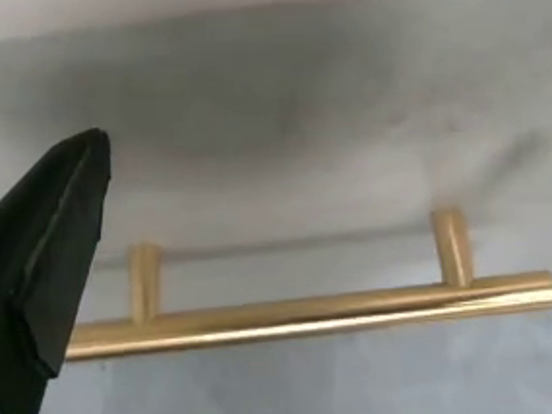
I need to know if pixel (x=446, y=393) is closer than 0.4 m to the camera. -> No.
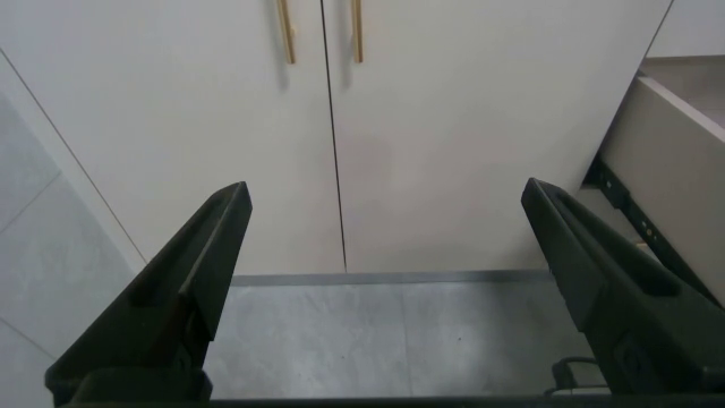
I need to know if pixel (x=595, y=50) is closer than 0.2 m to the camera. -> No.
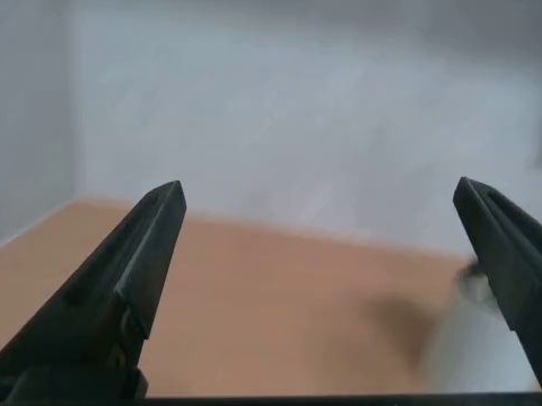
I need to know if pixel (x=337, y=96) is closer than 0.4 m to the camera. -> No.
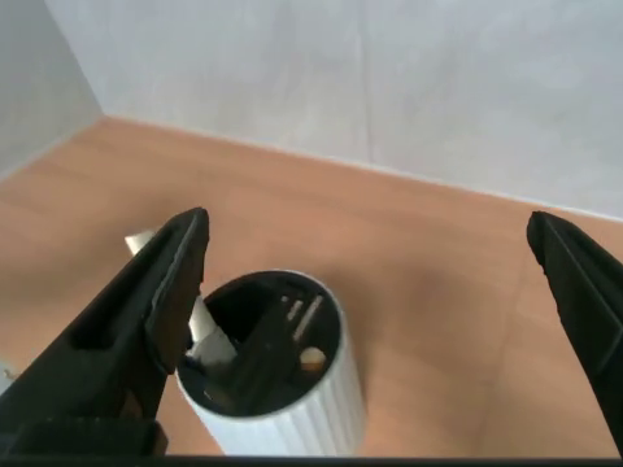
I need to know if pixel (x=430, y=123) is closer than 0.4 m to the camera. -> No.
